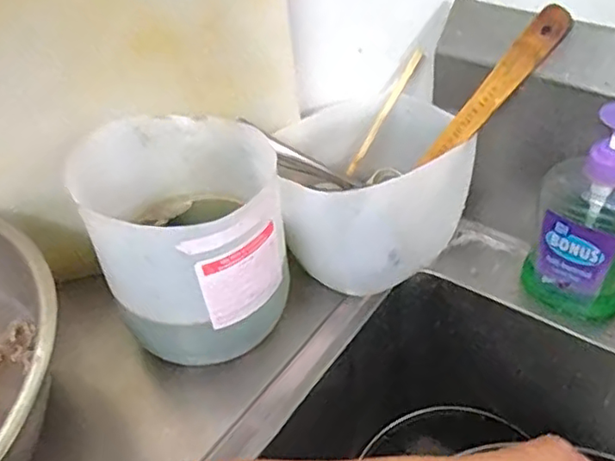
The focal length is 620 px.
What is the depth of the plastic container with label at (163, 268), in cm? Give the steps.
Opposite edges: (176, 116), (178, 364)
Real size ≈ 21.0 cm
Apparent size = √((178 − 176)² + (364 − 116)²) = 248 px
Depth = focal length × real size / apparent size = 620 × 21.0 / 248 = 52.5 cm
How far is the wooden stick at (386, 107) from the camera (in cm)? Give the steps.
Opposite edges: (420, 49), (346, 176)
Real size ≈ 14.0 cm
Apparent size = √((420 − 346)² + (176 − 49)²) = 147 px
Depth = focal length × real size / apparent size = 620 × 14.0 / 147 = 59.0 cm
